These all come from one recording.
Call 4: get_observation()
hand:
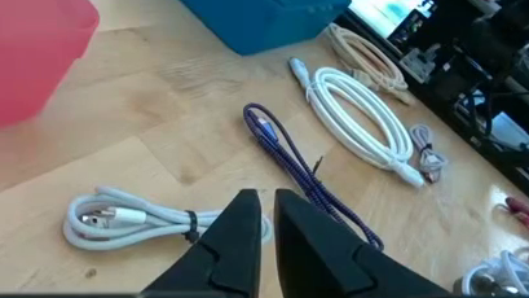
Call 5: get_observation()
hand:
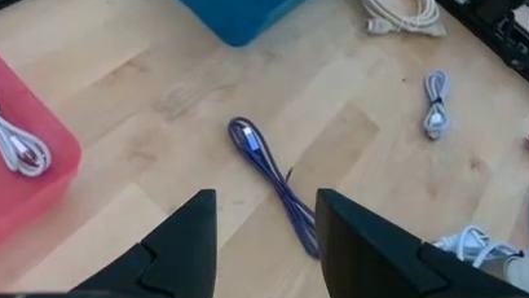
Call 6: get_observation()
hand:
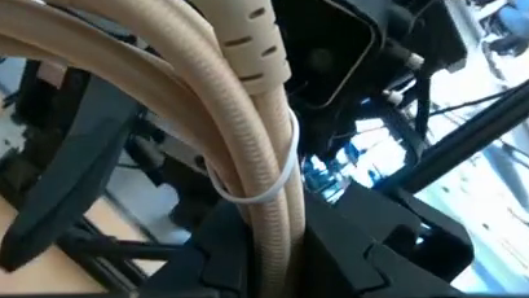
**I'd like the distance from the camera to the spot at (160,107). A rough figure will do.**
Its depth is about 75 millimeters.

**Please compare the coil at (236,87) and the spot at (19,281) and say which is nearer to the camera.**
The coil at (236,87) is nearer.

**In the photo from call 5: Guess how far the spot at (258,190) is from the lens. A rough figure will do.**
Estimated at 400 millimeters.

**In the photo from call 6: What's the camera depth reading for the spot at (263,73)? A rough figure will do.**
About 71 millimeters from the camera.

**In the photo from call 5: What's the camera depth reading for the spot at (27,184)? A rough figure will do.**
About 316 millimeters from the camera.

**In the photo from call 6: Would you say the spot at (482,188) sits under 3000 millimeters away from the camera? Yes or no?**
no

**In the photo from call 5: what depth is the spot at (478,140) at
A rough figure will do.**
The spot at (478,140) sits about 553 millimeters away.

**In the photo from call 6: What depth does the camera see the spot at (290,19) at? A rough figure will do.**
159 millimeters from the camera.

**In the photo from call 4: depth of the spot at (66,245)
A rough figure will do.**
About 192 millimeters from the camera.

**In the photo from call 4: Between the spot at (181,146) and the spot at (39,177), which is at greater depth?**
The spot at (181,146) is the farther one.

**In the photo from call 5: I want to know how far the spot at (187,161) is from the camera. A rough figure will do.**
The depth is 382 millimeters.

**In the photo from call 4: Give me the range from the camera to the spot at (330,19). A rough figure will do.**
Close to 578 millimeters.

